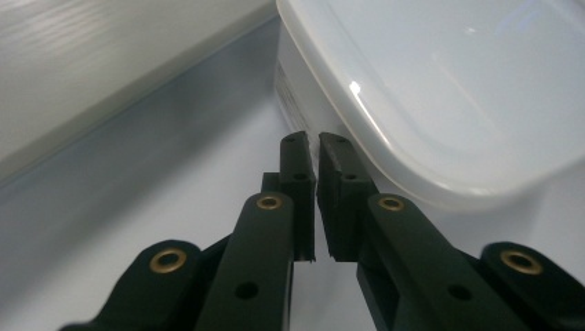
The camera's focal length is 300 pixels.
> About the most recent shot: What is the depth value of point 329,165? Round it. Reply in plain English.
The estimated depth of point 329,165 from the camera is 10 cm.
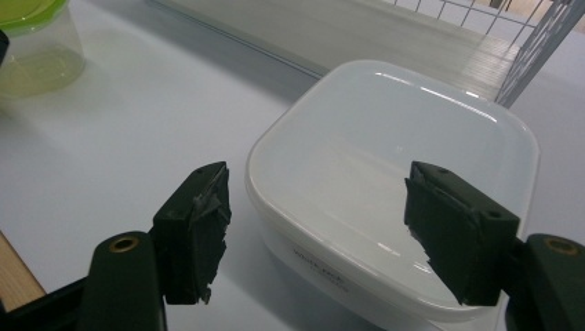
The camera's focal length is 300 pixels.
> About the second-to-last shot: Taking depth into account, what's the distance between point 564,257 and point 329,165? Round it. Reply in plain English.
Measured point to point, point 564,257 and point 329,165 are 14 cm apart.
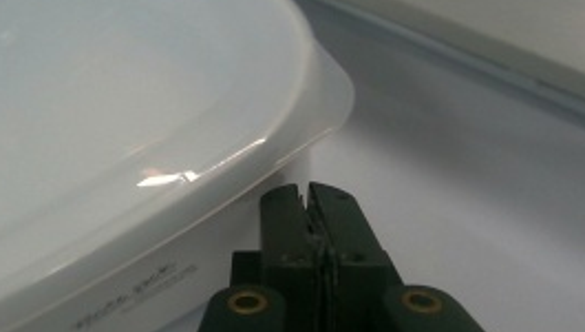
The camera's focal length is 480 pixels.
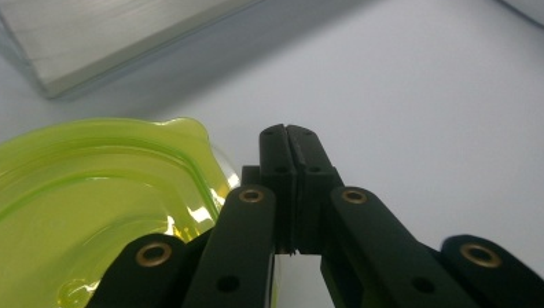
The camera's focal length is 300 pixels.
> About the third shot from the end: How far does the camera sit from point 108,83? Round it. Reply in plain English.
Point 108,83 is at a depth of 27 cm.
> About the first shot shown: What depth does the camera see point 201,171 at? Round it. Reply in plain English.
The camera is separated from point 201,171 by 14 cm.
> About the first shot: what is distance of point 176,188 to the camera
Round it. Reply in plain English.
Point 176,188 lies at roughly 13 cm from the camera.
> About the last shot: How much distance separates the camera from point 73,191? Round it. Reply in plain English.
Looking through the camera, point 73,191 is about 13 cm away.
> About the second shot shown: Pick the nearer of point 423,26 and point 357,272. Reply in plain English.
In the depth comparison of point 423,26 and point 357,272, the closer one is point 357,272.
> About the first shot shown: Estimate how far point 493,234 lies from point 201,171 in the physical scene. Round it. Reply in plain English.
A string stretched from point 201,171 to point 493,234 would measure 15 cm.
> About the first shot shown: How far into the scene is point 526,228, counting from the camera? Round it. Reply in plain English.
Along the camera's viewing axis, point 526,228 is 15 cm out.
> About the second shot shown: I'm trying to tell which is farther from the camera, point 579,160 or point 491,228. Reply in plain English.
Between point 579,160 and point 491,228, the object deeper in the scene is point 579,160.
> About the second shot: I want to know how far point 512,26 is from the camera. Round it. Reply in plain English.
From where the picture was taken, point 512,26 is about 33 cm away.
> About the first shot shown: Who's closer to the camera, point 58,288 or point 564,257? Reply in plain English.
The nearer to the camera, of point 58,288 and point 564,257, is point 58,288.
